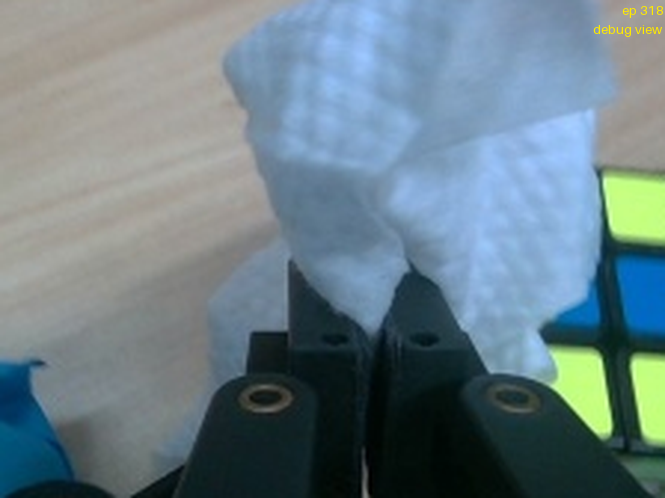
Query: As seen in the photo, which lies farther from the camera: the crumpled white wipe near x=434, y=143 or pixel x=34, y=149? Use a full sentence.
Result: As for the crumpled white wipe near x=434, y=143 and pixel x=34, y=149, the farther away is pixel x=34, y=149.
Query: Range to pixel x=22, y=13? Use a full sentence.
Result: Measured from the camera, pixel x=22, y=13 is 21.2cm away.
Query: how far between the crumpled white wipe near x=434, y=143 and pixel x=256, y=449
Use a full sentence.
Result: Pixel x=256, y=449 lies at a distance from the crumpled white wipe near x=434, y=143 of about 4.6cm.
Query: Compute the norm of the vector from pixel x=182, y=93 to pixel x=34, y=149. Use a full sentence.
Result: The Euclidean distance from pixel x=182, y=93 to pixel x=34, y=149 measures 4.8cm.
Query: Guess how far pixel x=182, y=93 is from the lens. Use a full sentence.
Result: The distance from the camera to pixel x=182, y=93 is 20.1cm.
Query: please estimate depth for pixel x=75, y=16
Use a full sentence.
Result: From where the picture was taken, pixel x=75, y=16 is about 21.3cm away.
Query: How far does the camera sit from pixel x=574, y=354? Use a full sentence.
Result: Relative to the camera, pixel x=574, y=354 sits at a depth of 9.9cm.
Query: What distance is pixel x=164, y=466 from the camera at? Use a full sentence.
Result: Relative to the camera, pixel x=164, y=466 sits at a depth of 14.5cm.
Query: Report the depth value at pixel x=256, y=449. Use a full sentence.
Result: Pixel x=256, y=449 is at a depth of 6.0cm.
